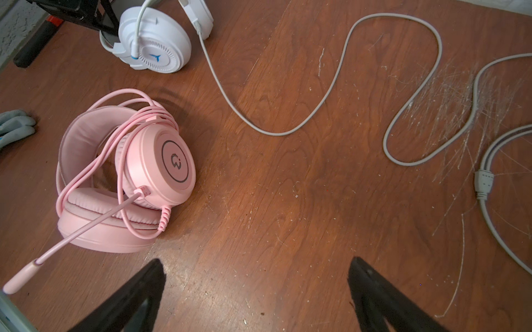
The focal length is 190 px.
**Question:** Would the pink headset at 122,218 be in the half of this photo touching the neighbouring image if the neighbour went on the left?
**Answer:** yes

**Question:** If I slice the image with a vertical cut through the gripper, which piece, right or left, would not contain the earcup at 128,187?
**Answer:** right

